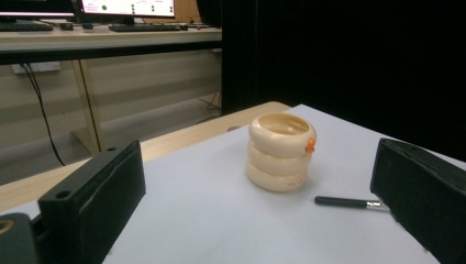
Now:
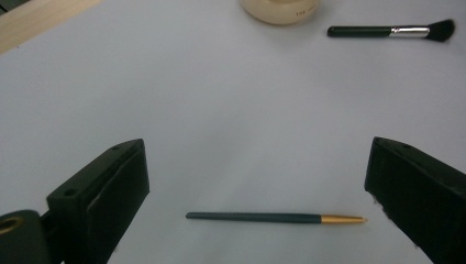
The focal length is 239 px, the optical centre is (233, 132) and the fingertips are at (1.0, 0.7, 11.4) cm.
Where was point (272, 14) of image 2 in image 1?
[269, 183]
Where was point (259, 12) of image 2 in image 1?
[260, 181]
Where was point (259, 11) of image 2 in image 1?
[260, 180]
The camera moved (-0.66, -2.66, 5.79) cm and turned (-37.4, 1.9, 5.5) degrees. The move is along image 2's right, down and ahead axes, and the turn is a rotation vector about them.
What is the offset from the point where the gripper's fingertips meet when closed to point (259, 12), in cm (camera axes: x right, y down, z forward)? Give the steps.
In image 1: (260, 181)
Lens distortion: small
Corrected for the turn = (260, 181) rotated by (37.4, -1.9, -5.5) degrees = (251, 14)
Parallax in x = 251 - 259 = -8 px, too small to triangulate
Depth by eye ≈ 28.3 cm
Right of the camera = (x - centre x) * depth / focal length = (259 - 233) * 28.3 / 239 = 3.1 cm
Down from the camera = (y - centre y) * depth / focal length = (12 - 132) * 28.3 / 239 = -14.2 cm
Offset = (right, down, depth) - fingertips = (3.1, -14.2, 28.3) - (1.0, 0.7, 11.4) = (2.1, -14.9, 16.9) cm
Between the fingers? no
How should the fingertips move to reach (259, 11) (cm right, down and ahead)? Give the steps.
In image 1: (260, 180)
Lens distortion: small
Corrected for the turn = (260, 180) rotated by (37.4, -1.9, -5.5) degrees = (251, 13)
Parallax in x = 251 - 259 = -8 px, too small to triangulate
Depth by eye ≈ 28.2 cm
Right of the camera = (x - centre x) * depth / focal length = (259 - 233) * 28.2 / 239 = 3.1 cm
Down from the camera = (y - centre y) * depth / focal length = (11 - 132) * 28.2 / 239 = -14.3 cm
Offset = (right, down, depth) - fingertips = (3.1, -14.3, 28.2) - (1.0, 0.7, 11.4) = (2.1, -15.0, 16.8) cm
Between the fingers? no
